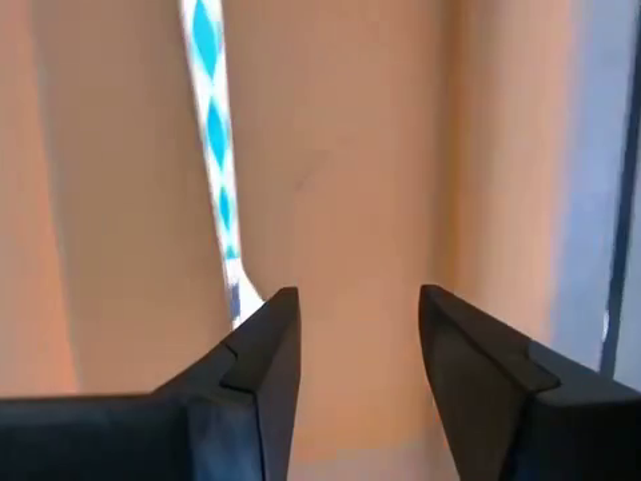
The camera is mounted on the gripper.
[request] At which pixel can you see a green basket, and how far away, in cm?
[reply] This photo doesn't show any green basket.
